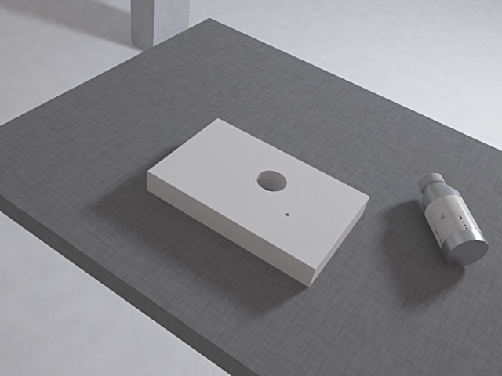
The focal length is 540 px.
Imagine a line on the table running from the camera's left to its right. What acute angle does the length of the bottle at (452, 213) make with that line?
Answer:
83 deg.
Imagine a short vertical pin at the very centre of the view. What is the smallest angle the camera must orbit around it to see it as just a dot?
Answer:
47 deg.
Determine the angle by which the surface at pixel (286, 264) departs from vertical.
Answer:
0 deg.
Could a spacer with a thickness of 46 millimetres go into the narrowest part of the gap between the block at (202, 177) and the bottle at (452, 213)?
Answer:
Yes.
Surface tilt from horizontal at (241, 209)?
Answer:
0 deg.
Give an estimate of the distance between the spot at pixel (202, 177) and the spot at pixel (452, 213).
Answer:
280 millimetres.
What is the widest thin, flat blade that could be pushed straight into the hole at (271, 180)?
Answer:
35 millimetres.
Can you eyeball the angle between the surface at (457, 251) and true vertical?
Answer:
0 deg.
